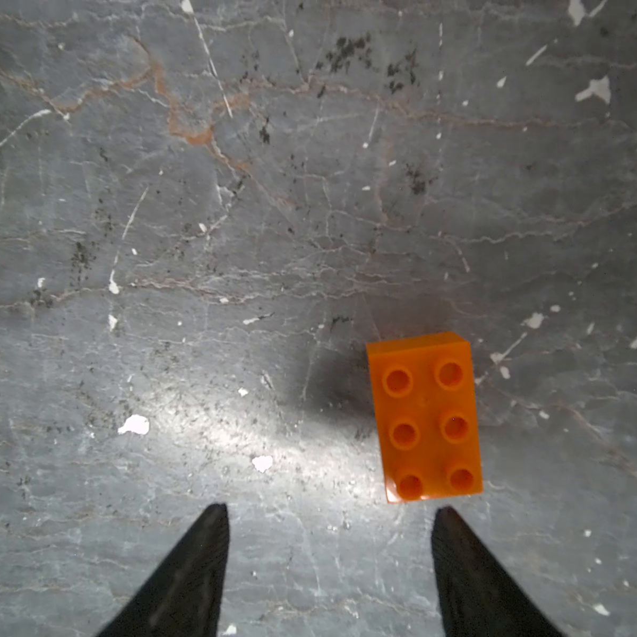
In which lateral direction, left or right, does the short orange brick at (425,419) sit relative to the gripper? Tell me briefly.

Confirmed: right.

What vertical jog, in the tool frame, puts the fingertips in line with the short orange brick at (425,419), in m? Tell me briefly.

0.011 m up relative to the gripper axis.

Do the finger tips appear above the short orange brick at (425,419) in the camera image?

No.

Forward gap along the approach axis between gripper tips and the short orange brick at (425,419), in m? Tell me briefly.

0.026 m more.

